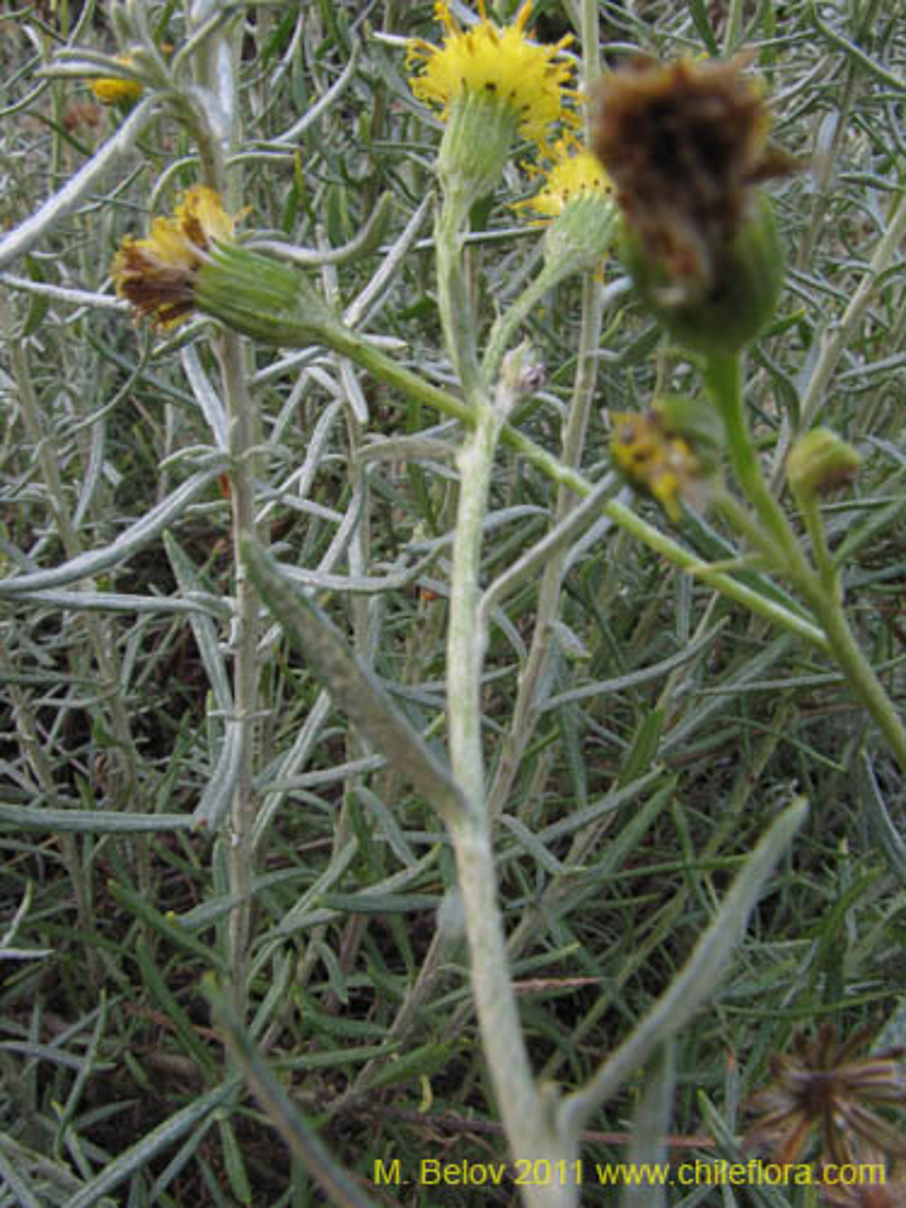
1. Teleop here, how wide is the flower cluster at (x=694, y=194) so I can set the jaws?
13 mm
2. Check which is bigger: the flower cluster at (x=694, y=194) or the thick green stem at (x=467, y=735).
the thick green stem
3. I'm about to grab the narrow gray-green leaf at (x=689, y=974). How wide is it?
3 mm
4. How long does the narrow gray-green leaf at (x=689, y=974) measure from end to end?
29 mm
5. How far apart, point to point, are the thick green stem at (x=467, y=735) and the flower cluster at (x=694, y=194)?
47 mm
